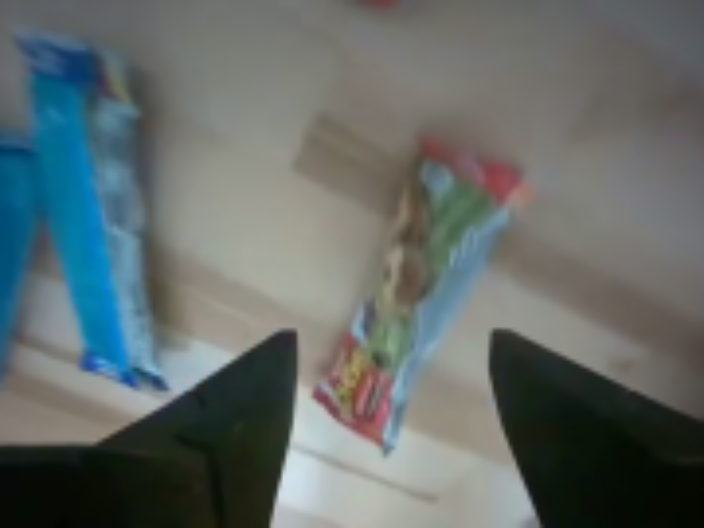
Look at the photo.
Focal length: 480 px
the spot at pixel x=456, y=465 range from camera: 251 mm
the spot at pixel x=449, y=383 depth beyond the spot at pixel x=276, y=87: 59 mm
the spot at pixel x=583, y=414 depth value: 71 mm
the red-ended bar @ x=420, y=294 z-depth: 185 mm
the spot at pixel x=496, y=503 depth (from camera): 266 mm
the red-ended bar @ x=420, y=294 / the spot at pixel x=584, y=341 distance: 81 mm
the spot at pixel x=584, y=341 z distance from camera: 207 mm
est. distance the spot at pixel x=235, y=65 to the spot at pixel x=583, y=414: 146 mm
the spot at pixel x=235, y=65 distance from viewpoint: 159 mm
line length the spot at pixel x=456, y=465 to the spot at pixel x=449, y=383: 59 mm
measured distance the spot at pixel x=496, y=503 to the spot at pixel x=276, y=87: 246 mm
